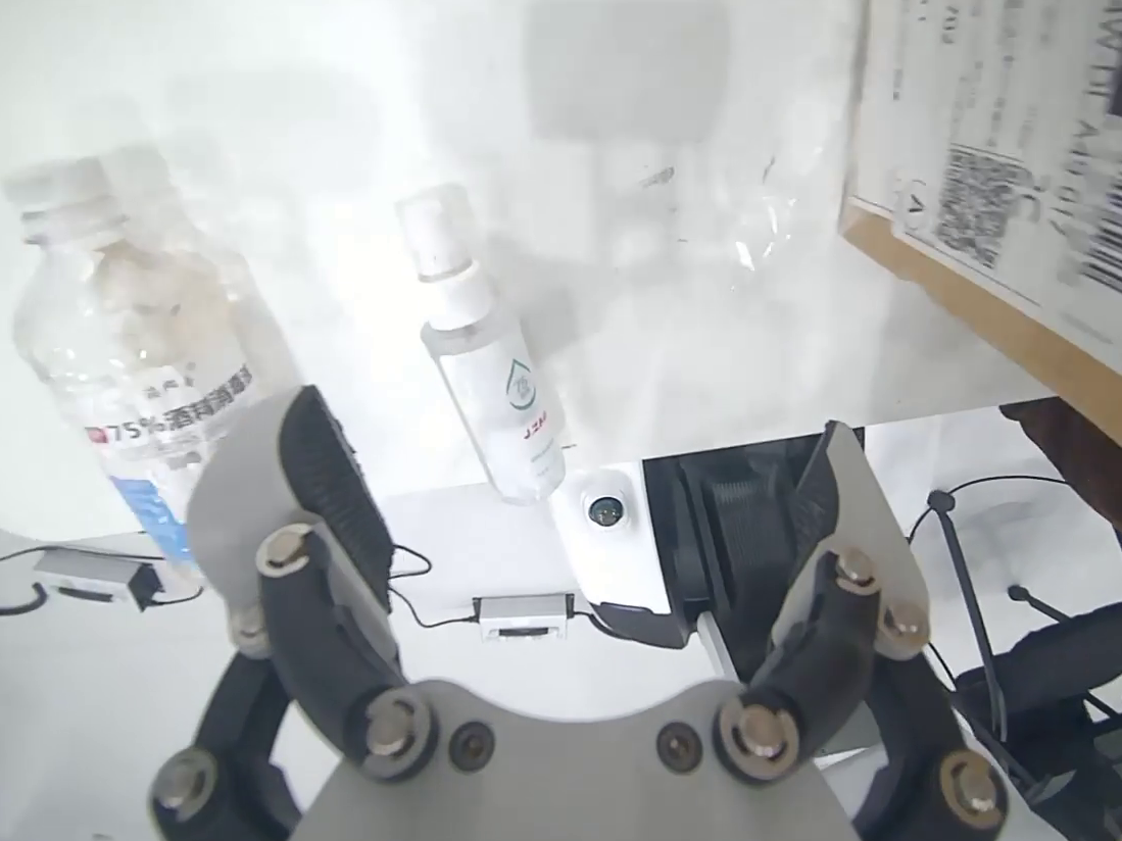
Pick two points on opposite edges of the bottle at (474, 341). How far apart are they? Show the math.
Actual size ≈ 14.4 cm
Endpoints: (414, 197), (541, 499)
Size in pixels = √((541 - 414)² + (499 - 197)²) = 328 px
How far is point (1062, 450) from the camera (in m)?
0.85
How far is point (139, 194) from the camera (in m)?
0.18
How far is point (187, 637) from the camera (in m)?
1.35
